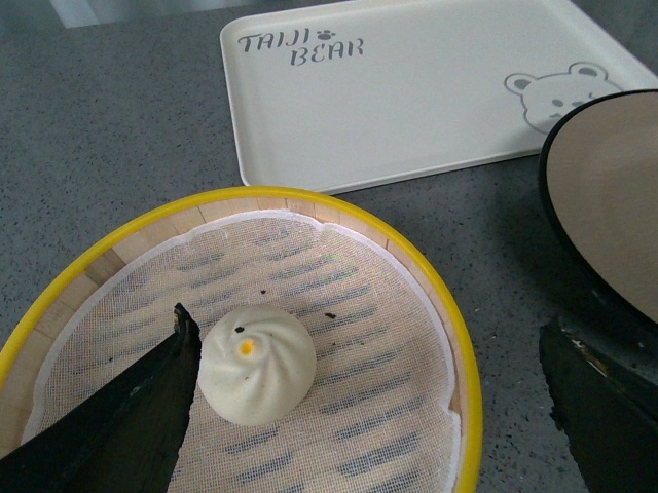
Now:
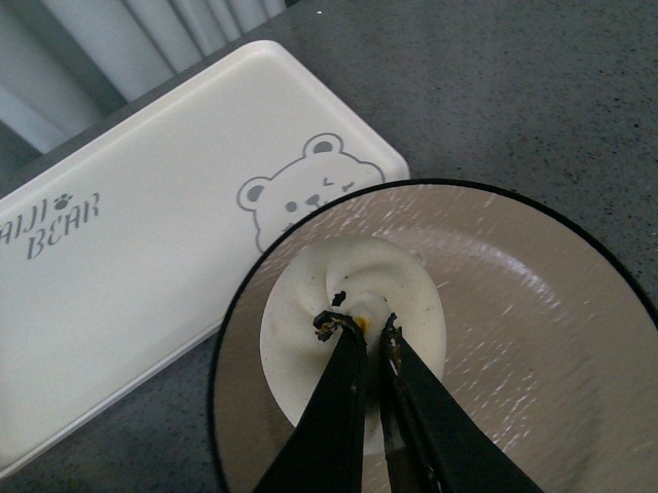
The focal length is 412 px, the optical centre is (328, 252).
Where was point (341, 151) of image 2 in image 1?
[606, 79]
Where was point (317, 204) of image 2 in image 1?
hidden
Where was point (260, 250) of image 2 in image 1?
[528, 123]
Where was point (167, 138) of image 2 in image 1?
[430, 21]
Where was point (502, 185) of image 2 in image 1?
out of view
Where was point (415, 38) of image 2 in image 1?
out of view
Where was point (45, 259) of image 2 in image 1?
[308, 69]
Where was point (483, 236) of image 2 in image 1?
out of view
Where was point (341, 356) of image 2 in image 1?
on the gripper
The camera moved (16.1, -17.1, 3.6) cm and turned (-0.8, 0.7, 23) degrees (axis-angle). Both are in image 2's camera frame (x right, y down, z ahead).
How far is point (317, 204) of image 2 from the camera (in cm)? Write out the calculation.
Match in image 1: hidden, so can't triangulate
Estimated depth ~ 32.0 cm
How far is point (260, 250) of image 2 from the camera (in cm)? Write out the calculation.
Match in image 1: (528, 123)
Lens distortion: small
With the camera's turn undone = (528, 123) rotated by (0.8, -0.7, -23) degrees = (456, 50)
Disparity in y = 50 - 250 = -200 px
Pixels from centre = 50 - 252 = -202 px
Depth = (focal length * move down - pixels from centre * move ahead) / disparity = (412 * (-17.1) - (-202) * 3.6) / (-200) = (-7045.2 - (-727.2)) / (-200) = -6318 / (-200) = 31.6 cm
